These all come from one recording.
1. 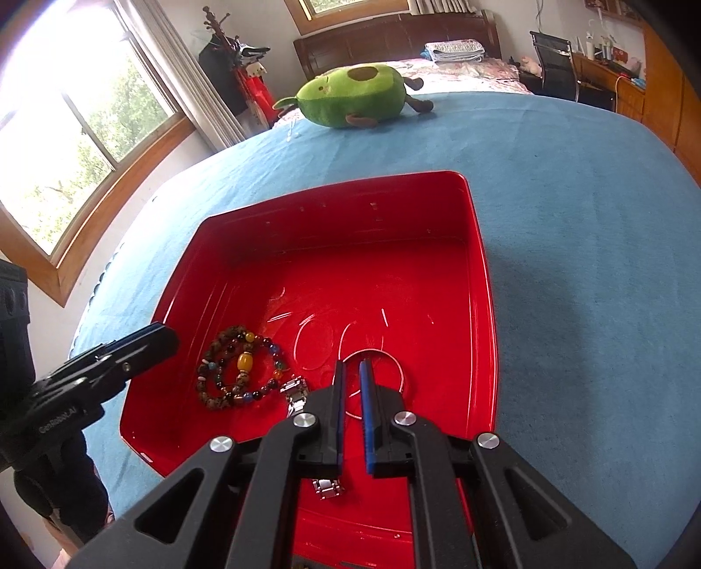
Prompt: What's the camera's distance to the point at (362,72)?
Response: approximately 31.8 cm

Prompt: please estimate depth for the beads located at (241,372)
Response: approximately 20.5 cm

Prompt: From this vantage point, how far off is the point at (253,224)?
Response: approximately 23.9 cm

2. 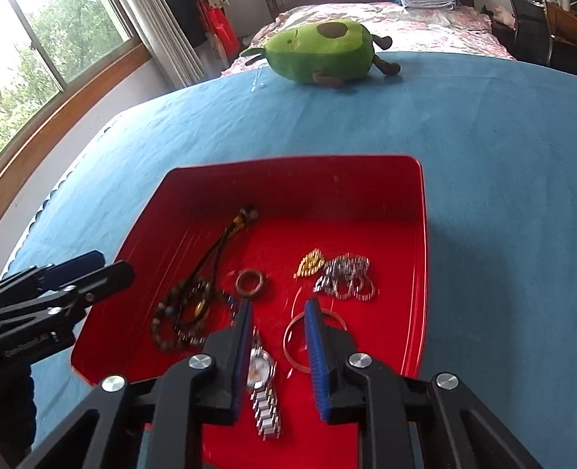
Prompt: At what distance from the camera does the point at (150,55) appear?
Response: approximately 155.2 cm

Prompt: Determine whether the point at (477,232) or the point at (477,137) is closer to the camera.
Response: the point at (477,232)

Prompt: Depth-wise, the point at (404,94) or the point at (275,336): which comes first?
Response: the point at (275,336)

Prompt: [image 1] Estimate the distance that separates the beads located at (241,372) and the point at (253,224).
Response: approximately 13.6 cm

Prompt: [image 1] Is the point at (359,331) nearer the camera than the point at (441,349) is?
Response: no

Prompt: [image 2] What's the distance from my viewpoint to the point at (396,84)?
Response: approximately 38.2 cm

